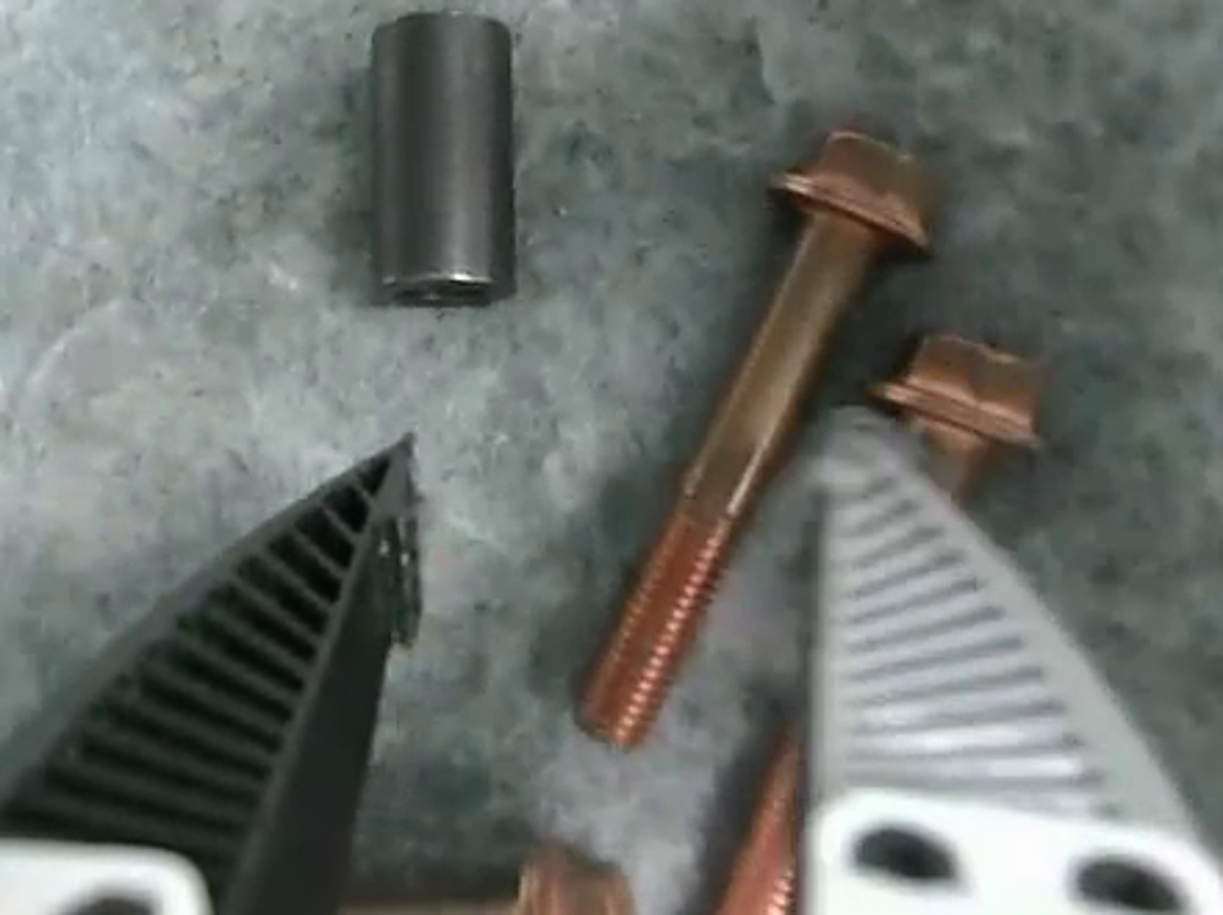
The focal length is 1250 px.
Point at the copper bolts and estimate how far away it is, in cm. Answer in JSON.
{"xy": [750, 428], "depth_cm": 13.8}
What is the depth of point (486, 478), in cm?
15.1
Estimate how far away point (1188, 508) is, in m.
0.14
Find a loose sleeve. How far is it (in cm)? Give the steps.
Pixel: (445, 159)
Edge pixels: (374, 160), (515, 157)
Size in the image = √((515 - 374)² + (160 - 157)²) = 141 px
True size ≈ 1.7 cm
Depth = focal length · true size / size in the image = 1250 · 1.7 / 141 = 15.1 cm
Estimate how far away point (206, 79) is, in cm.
16.9
